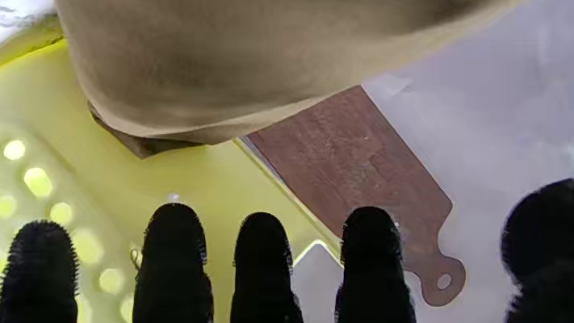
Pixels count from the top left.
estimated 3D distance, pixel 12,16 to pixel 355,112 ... 42.4 centimeters
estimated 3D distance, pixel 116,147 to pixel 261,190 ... 7.1 centimeters
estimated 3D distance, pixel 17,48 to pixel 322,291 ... 37.6 centimeters
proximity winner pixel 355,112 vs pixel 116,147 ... Pixel 116,147
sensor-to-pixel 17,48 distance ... 19.7 centimeters
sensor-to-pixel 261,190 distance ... 21.7 centimeters
